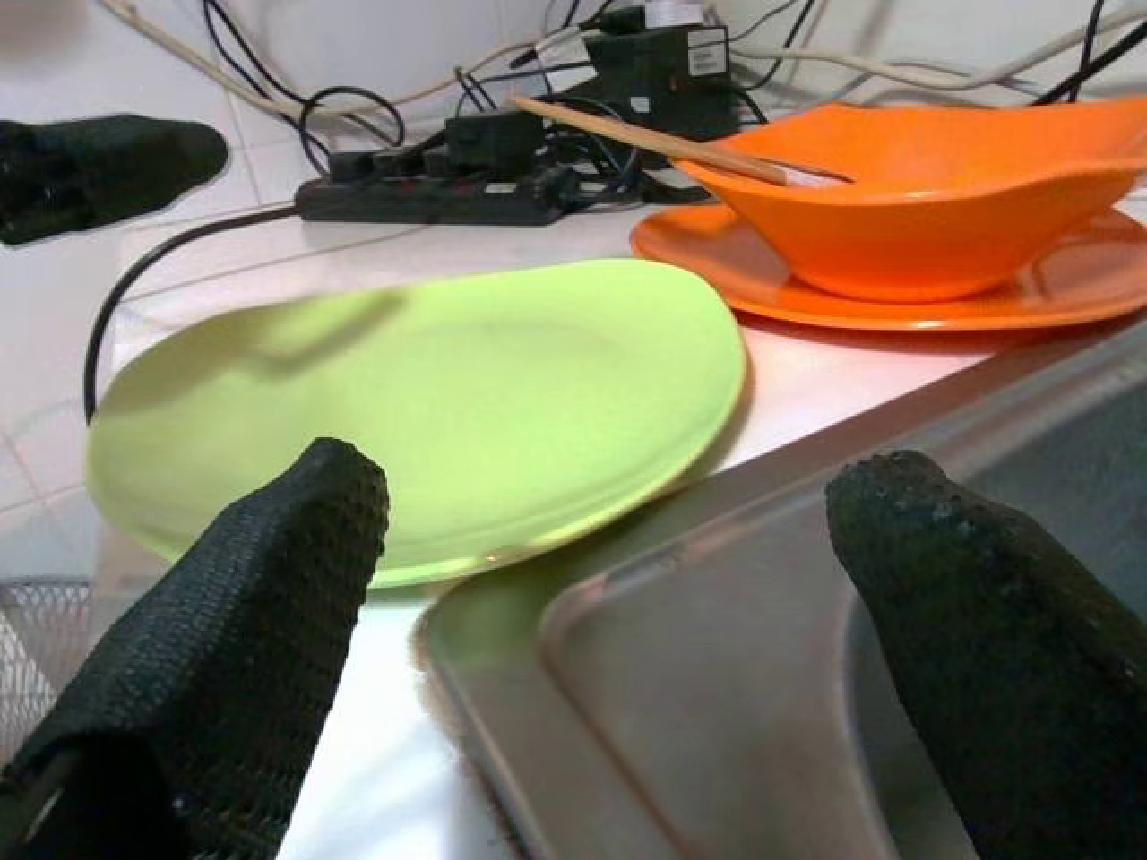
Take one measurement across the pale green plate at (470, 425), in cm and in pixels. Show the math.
Physical size ≈ 19.2 cm
Opposite edges: (89, 479), (739, 388)
Size in pixels = √((739 − 89)² + (479 − 388)²) = 656 px
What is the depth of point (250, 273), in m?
0.483
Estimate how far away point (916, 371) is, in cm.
24.4
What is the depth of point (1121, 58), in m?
0.390
